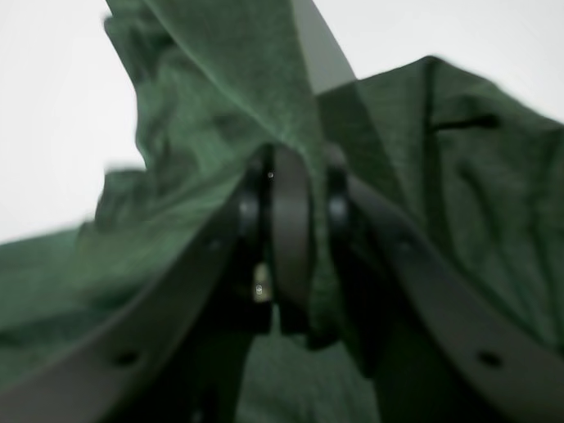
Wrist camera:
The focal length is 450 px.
- between the spot at pixel (481, 339) and the spot at pixel (417, 200) which is further from camera
Options: the spot at pixel (481, 339) | the spot at pixel (417, 200)
- the spot at pixel (417, 200)
- Ranking the spot at pixel (291, 240) and the spot at pixel (554, 107) by distance from the camera, which comes out farther?
Options: the spot at pixel (291, 240) | the spot at pixel (554, 107)
- the spot at pixel (554, 107)
- At what distance from the camera does the spot at pixel (435, 80) appear?
Options: 0.253 m | 0.164 m
- 0.164 m
